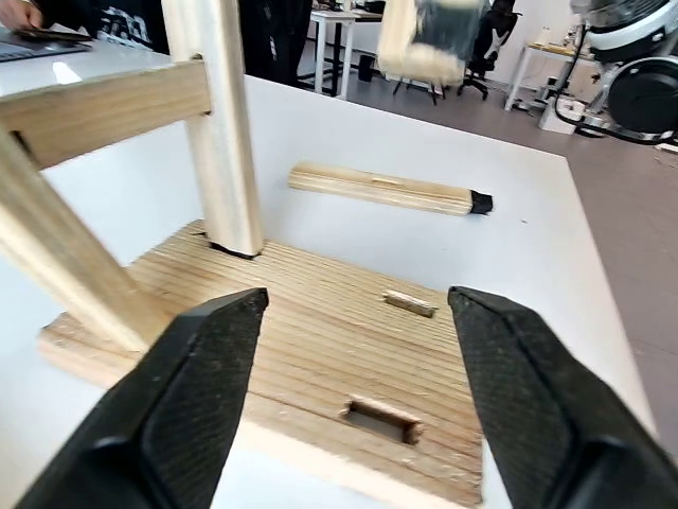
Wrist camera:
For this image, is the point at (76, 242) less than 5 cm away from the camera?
no
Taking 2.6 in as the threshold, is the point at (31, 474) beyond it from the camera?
yes
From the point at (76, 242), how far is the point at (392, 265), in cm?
22.7 cm
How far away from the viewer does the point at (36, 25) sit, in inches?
28.6 in
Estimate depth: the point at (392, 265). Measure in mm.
297 mm
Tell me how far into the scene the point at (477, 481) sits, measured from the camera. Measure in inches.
5.8 in
